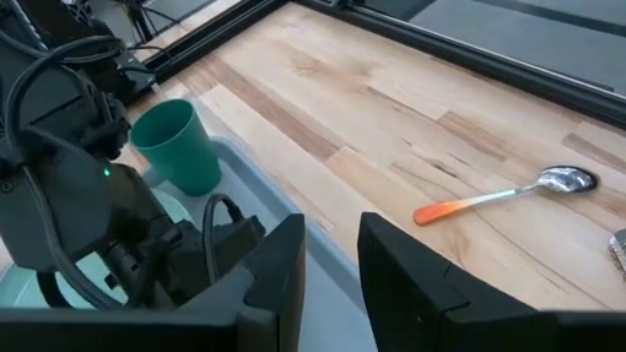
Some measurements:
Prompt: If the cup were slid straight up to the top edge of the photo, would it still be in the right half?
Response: No.

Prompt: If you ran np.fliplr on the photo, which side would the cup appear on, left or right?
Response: Right.

